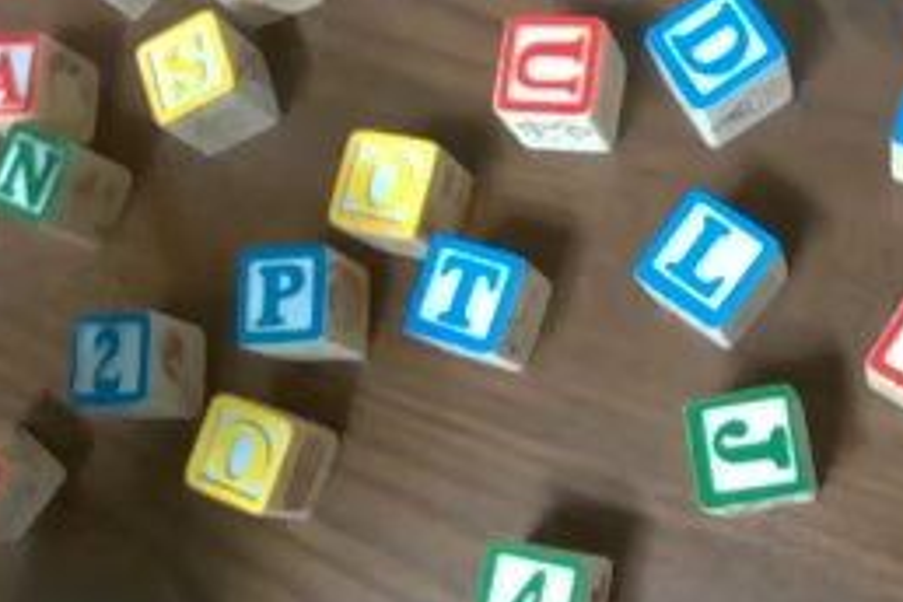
I'd like to know the width of the yellow letter block seen at <260, 460>.
Answer: 1.6 inches
I want to know how far the yellow letter block seen at <260, 460> is from the camera.
Answer: 13.4 inches
